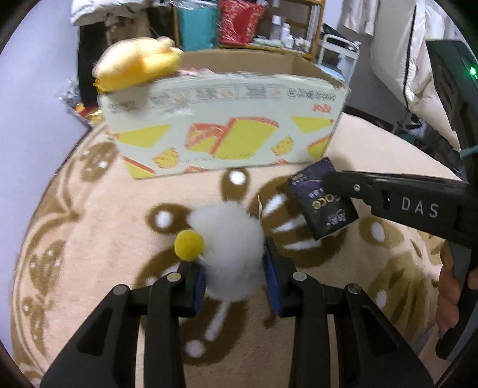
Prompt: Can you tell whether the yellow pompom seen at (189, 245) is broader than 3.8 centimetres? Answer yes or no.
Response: No

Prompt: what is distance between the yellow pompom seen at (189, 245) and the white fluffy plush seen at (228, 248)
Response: Roughly 2 centimetres

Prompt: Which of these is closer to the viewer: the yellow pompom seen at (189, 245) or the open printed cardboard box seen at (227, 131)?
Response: The yellow pompom

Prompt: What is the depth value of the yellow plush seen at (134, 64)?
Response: Roughly 8 centimetres

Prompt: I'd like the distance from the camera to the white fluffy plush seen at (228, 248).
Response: Roughly 9 centimetres

